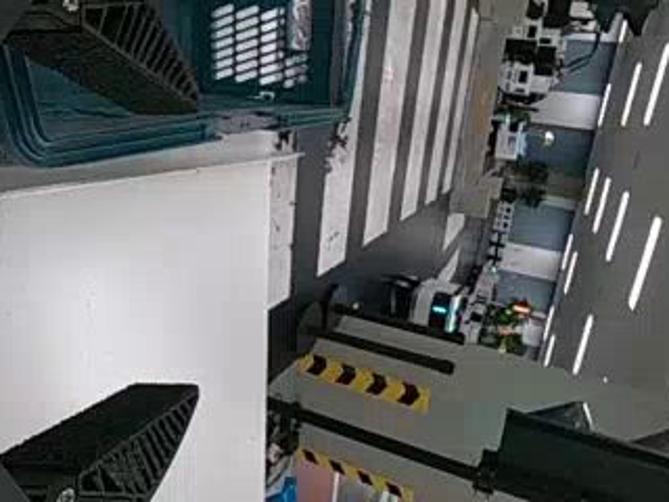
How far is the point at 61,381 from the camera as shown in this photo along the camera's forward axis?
1.286 ft

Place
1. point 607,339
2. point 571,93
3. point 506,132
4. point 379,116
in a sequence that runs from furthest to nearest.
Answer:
point 571,93
point 506,132
point 607,339
point 379,116

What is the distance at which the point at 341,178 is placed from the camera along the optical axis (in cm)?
273.0

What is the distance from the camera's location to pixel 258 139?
1.828ft

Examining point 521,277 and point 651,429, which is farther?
point 521,277

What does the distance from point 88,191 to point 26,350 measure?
0.129 metres

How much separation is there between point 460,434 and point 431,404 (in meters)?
0.213

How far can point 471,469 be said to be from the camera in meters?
1.577

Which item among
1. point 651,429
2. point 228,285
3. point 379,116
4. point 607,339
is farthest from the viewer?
point 607,339

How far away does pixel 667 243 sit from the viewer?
15.739 feet

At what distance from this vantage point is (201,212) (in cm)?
50.4

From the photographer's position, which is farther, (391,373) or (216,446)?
(391,373)

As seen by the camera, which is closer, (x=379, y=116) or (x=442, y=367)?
(x=442, y=367)

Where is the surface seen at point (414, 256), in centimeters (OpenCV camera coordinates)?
(92.2, 5.8, 509.0)

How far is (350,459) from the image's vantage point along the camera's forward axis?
8.929ft

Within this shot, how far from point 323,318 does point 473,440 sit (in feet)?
3.832

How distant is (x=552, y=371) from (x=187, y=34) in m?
2.993

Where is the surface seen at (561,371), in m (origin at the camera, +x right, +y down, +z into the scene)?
(1.471, 0.780, 2.815)

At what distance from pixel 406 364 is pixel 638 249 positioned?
196.56 inches

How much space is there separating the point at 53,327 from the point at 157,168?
0.151 m

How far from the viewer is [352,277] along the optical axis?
3.298 metres

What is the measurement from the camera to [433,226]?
18.957 feet

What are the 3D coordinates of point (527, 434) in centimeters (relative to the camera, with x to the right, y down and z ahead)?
(69.9, 66.2, 157.9)
